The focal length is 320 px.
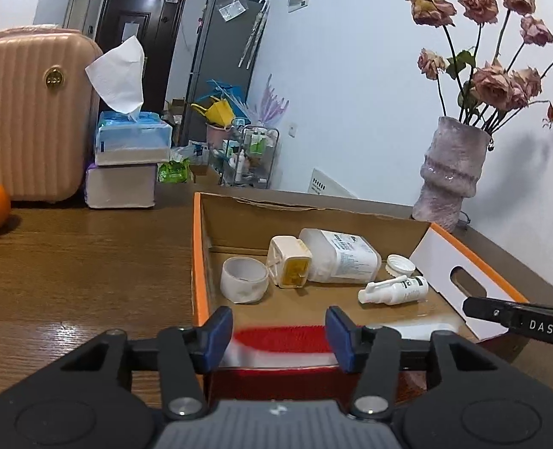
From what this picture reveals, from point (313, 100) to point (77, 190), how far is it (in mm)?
1513

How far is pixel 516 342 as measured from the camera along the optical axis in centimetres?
22.0

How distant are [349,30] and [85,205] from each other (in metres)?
1.474

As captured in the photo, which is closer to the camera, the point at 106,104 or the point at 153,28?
the point at 106,104

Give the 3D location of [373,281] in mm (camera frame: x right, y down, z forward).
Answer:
(119, 69, 373)

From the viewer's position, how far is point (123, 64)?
1.166 ft

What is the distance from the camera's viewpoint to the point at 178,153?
101.12 inches

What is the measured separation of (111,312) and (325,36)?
1.790m

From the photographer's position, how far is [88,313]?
0.225m

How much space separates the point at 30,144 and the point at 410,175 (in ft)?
3.438

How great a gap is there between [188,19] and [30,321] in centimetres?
464.2

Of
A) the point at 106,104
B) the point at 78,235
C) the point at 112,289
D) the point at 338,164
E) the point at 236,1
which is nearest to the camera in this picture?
the point at 112,289

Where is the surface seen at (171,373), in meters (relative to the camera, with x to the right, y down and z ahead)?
(-0.027, 0.037, 0.071)

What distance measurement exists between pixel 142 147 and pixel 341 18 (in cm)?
151.0

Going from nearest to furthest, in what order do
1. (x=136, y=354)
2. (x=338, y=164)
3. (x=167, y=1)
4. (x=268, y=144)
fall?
(x=136, y=354) → (x=338, y=164) → (x=268, y=144) → (x=167, y=1)

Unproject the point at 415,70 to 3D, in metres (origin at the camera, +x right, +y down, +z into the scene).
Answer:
(0.496, -0.560, 0.974)

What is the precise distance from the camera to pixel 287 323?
10.85 inches

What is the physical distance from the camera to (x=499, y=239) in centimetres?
66.3

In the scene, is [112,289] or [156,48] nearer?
[112,289]

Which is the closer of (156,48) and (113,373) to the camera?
(113,373)

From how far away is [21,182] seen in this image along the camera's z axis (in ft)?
1.053

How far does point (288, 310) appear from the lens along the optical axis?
29.2 centimetres

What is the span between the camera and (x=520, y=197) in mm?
607
